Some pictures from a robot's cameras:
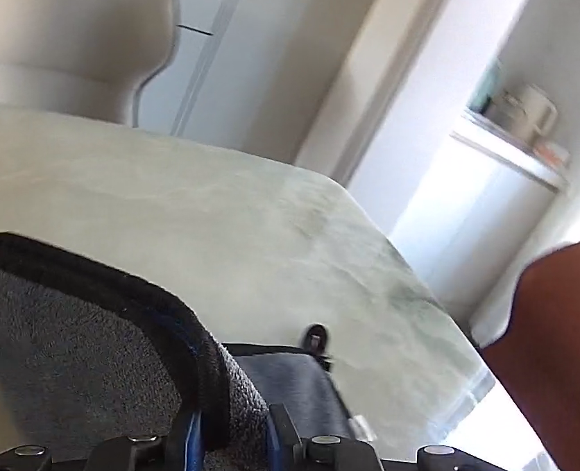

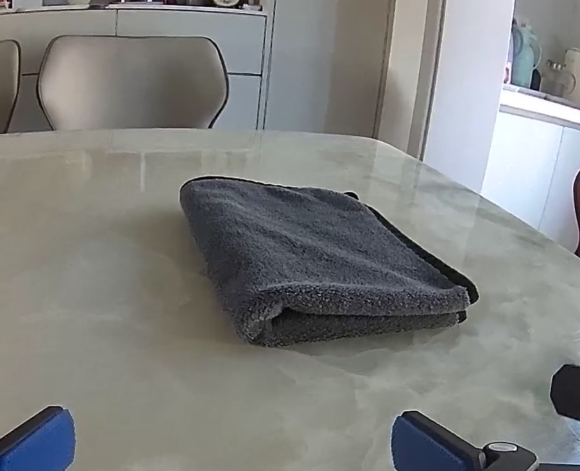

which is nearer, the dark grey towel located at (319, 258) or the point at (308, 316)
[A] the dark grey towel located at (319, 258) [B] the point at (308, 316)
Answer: [B] the point at (308, 316)
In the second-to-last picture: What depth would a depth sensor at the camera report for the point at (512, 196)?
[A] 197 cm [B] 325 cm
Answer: [A] 197 cm
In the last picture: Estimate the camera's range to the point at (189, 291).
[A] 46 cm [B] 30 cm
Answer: [B] 30 cm
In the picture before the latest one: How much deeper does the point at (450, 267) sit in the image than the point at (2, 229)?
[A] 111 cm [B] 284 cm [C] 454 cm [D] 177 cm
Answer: [D] 177 cm
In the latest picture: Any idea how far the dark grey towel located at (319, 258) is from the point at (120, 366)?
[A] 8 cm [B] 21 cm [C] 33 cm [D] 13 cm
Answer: [D] 13 cm
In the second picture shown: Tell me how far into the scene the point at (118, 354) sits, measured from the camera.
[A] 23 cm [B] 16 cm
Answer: [A] 23 cm
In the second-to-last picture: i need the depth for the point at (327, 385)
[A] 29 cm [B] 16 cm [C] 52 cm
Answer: [A] 29 cm
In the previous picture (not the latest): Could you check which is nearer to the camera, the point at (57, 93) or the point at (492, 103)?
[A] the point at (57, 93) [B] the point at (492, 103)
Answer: [A] the point at (57, 93)
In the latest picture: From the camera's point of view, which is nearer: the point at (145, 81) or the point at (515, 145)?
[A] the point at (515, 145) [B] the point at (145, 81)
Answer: [B] the point at (145, 81)
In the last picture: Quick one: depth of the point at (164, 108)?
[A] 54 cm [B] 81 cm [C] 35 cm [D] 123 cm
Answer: [D] 123 cm
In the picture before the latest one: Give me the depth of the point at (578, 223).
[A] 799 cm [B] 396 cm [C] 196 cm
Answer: [C] 196 cm
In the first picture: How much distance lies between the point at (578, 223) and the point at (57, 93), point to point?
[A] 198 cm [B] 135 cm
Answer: [A] 198 cm
